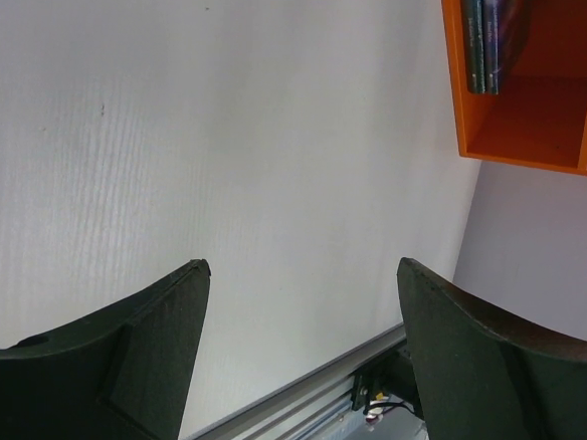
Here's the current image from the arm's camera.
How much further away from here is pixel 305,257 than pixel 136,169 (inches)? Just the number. 6.4
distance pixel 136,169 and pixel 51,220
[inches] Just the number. 2.2
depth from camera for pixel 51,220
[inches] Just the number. 8.7
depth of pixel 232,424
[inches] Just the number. 15.5
